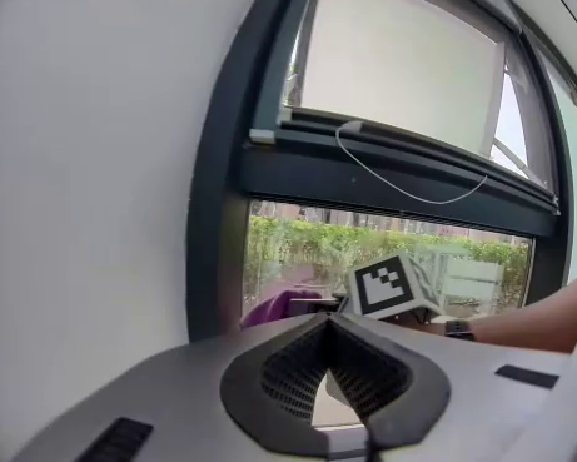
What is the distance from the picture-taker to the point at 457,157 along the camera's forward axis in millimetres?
209

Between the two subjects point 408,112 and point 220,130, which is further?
point 408,112

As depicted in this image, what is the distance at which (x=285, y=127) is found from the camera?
0.22m

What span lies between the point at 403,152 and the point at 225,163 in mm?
231

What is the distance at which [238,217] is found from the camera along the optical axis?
264mm

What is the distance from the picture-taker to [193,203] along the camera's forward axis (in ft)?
0.69

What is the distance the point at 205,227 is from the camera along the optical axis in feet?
0.70

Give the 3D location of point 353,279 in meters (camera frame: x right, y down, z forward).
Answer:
(0.064, 0.050, 0.178)

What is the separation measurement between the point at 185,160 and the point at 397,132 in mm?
275

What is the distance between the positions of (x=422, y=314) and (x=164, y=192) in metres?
0.28

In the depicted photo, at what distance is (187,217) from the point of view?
0.21 m

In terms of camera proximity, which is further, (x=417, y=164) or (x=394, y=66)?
(x=394, y=66)

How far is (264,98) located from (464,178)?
1.081 feet

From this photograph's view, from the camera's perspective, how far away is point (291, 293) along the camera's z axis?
0.28 meters

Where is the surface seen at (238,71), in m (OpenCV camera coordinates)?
(-0.072, -0.199, 0.199)

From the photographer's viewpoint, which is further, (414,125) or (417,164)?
(414,125)

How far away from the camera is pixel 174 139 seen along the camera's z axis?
17.6cm

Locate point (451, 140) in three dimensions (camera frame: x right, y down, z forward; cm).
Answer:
(57.9, -33.4, 48.5)

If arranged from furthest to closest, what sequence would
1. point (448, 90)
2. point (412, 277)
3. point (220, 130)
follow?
point (448, 90), point (220, 130), point (412, 277)

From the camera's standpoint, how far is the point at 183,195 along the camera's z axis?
0.21 metres

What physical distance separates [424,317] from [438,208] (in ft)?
0.60

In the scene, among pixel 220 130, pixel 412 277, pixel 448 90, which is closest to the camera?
pixel 412 277

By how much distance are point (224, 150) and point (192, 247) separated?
0.378 ft
